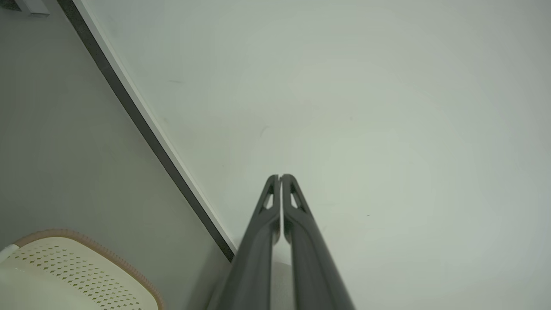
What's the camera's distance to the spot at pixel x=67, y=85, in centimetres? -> About 45.9 centimetres.
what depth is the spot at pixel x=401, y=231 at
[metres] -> About 0.720 metres.
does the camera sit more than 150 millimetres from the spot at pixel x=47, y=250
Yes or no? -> Yes.
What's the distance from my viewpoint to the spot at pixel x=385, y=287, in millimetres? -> About 865 millimetres.
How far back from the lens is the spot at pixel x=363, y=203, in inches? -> About 26.8 inches.
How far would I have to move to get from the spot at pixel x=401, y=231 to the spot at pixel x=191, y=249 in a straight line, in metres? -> About 0.727 metres.
